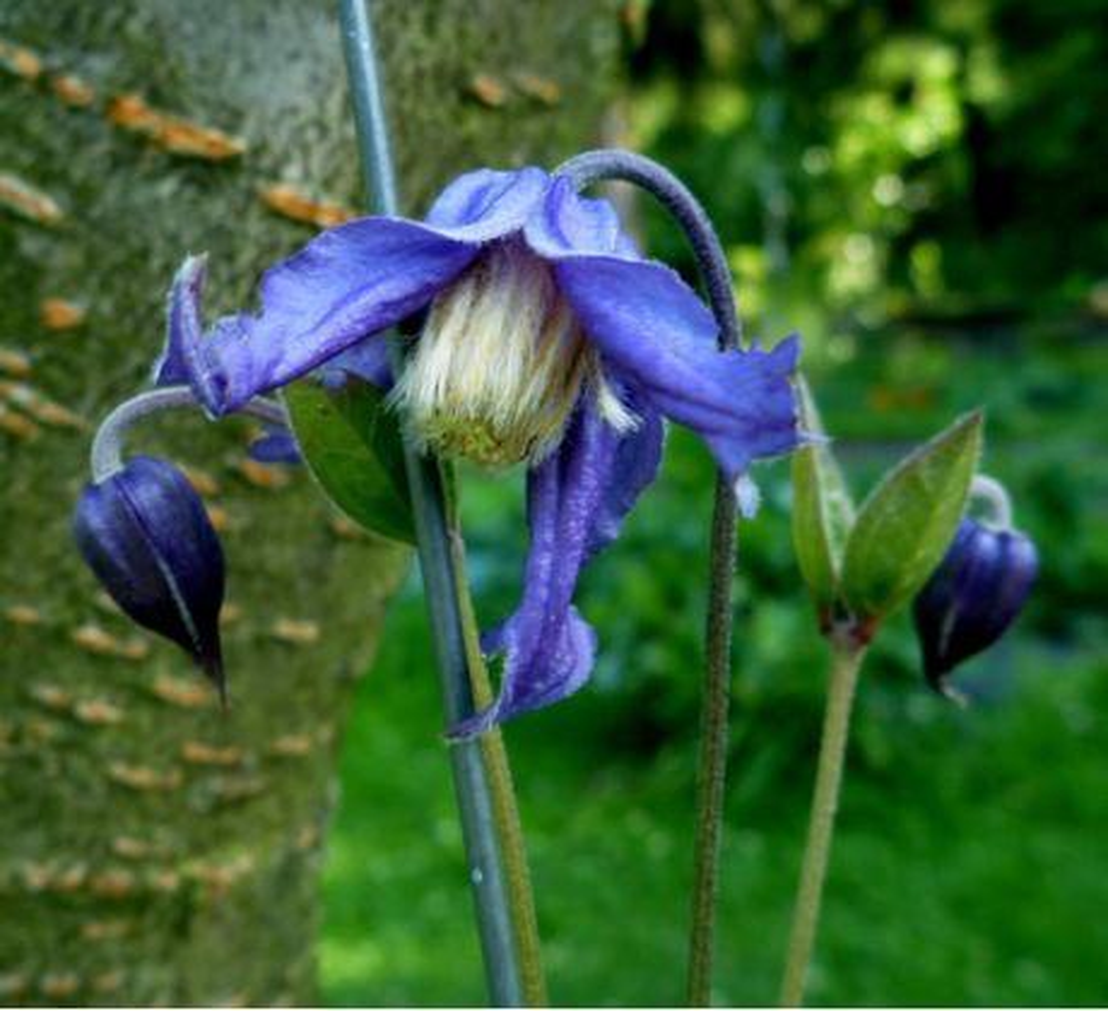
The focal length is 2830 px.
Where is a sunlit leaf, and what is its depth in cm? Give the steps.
Location: (820, 511)
Opposite edges: (803, 381), (824, 612)
Size in the image = √((824 - 803)² + (612 - 381)²) = 232 px
Real size ≈ 2.3 cm
Distance from the camera = focal length · real size / size in the image = 2830 · 2.3 / 232 = 28.1 cm
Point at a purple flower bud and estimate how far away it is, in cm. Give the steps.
Location: (157, 557)
Opposite edges: (114, 475), (225, 696)
Size in the image = √((225 - 114)² + (696 - 475)²) = 247 px
Real size ≈ 2.2 cm
Distance from the camera = focal length · real size / size in the image = 2830 · 2.2 / 247 = 25.2 cm
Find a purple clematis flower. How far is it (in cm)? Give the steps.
Location: (509, 371)
Opposite edges: (191, 261), (740, 473)
Size in the image = √((740 - 191)² + (473 - 261)²) = 589 px
Real size ≈ 4.6 cm
Distance from the camera = focal length · real size / size in the image = 2830 · 4.6 / 589 = 22.1 cm
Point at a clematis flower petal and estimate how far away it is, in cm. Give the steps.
Location: (343, 290)
Opposite edges: (164, 376), (545, 179)
Size in the image = √((545 - 164)² + (376 - 179)²) = 429 px
Real size ≈ 3.2 cm
Distance from the camera = focal length · real size / size in the image = 2830 · 3.2 / 429 = 21.1 cm
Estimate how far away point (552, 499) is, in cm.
22.3
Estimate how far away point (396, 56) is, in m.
0.371
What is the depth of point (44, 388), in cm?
37.5
